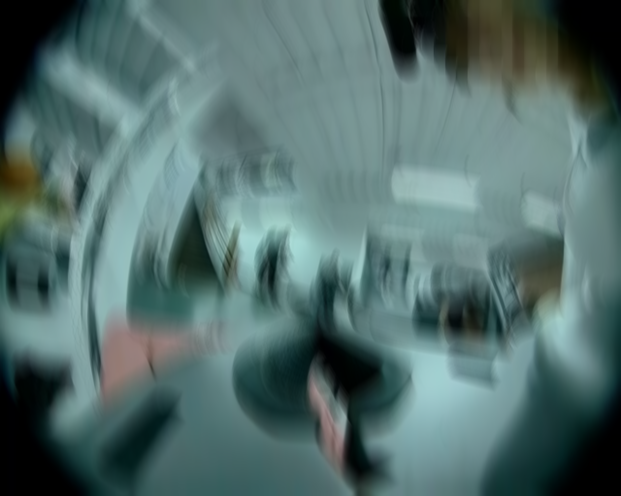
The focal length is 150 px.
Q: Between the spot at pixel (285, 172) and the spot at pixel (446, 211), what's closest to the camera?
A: The spot at pixel (446, 211)
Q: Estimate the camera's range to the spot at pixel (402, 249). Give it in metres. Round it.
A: 4.7 m
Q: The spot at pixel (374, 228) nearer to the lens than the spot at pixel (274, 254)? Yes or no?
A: No
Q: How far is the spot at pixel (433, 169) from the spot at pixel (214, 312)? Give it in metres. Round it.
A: 3.6 m
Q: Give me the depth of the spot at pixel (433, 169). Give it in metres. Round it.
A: 1.6 m
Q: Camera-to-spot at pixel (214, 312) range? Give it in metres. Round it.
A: 1.7 m
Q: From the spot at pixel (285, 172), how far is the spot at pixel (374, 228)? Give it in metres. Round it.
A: 2.9 m
